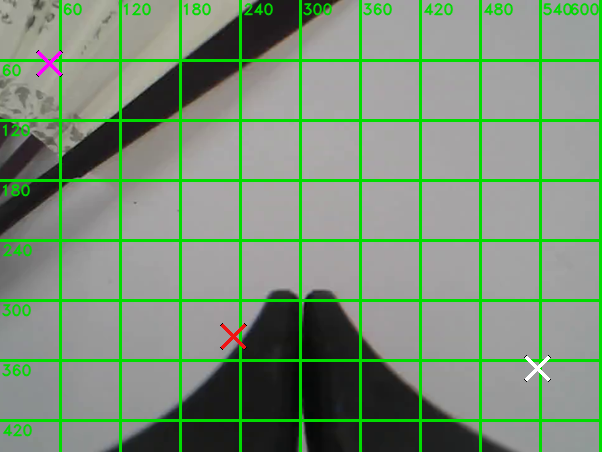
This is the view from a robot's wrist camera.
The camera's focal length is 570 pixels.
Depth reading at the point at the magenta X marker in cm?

29.0 cm

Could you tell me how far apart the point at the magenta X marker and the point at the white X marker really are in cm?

29.4 cm

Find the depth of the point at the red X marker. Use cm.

29.4 cm

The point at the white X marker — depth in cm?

29.9 cm

